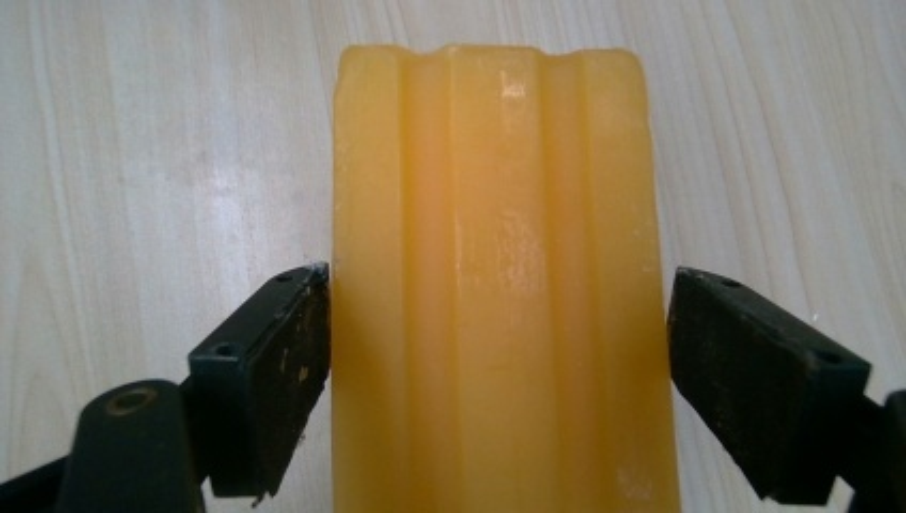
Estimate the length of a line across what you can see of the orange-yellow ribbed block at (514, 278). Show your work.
Real size: about 6.3 cm
Opposite edges: (331, 281), (658, 277)
Apparent size = sqrt((658 - 331)^2 + (281 - 277)^2) = 327 px
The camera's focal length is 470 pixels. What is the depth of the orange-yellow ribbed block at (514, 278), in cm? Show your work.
Depth = focal length * real size / apparent size = 470 * 6.3 / 327 = 9.1 cm
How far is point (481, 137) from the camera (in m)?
0.10
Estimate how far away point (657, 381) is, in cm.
8.5
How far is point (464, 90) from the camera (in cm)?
10.3
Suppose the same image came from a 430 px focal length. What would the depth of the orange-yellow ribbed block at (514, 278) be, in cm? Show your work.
Depth = focal length * real size / apparent size = 430 * 6.3 / 327 = 8.3 cm
